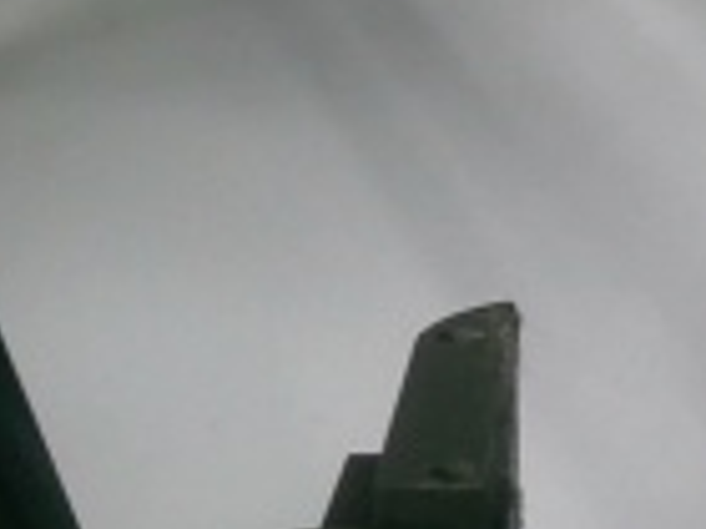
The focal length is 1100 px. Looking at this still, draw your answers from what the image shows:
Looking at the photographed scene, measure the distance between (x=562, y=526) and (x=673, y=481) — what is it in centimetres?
2.4

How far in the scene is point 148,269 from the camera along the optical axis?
288 millimetres

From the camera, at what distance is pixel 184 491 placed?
0.25 meters

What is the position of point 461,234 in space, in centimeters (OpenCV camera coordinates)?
(2.6, -0.7, 25.8)

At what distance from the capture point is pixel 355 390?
24.5 cm

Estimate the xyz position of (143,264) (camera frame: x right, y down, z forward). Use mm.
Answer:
(-51, 1, 290)

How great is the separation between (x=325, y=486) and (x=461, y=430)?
15.3 cm

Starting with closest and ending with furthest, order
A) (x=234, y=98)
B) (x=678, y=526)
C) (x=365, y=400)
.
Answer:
(x=678, y=526) → (x=365, y=400) → (x=234, y=98)

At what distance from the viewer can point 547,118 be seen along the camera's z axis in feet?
0.88

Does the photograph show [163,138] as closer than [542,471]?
No

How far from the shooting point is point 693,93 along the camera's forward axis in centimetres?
25.7

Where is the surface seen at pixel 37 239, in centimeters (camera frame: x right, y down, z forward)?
(-8.0, -0.6, 30.8)

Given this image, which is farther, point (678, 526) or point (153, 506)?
point (153, 506)

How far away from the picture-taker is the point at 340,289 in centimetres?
26.2

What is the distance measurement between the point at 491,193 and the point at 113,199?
10.5cm

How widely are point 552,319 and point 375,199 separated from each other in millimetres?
60

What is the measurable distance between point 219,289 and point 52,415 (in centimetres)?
4.8

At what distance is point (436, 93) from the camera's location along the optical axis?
0.29 m

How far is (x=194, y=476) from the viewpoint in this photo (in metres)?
0.25

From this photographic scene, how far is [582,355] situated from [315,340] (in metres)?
0.06

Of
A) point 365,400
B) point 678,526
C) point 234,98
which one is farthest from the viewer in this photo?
point 234,98

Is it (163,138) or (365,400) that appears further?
(163,138)

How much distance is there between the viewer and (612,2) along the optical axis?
28.3cm
